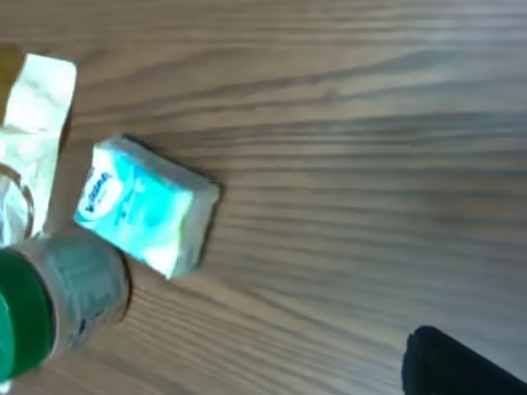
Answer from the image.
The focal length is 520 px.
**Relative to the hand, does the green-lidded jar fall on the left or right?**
left

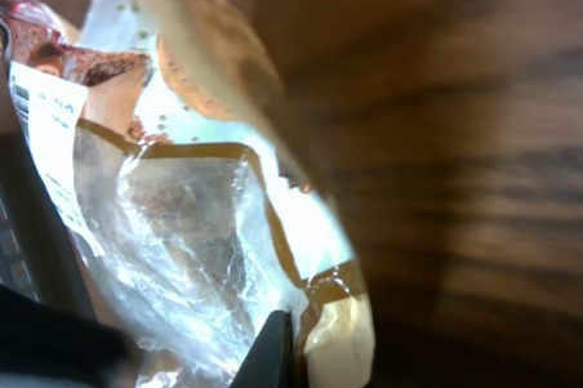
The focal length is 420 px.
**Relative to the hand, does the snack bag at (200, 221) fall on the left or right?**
left

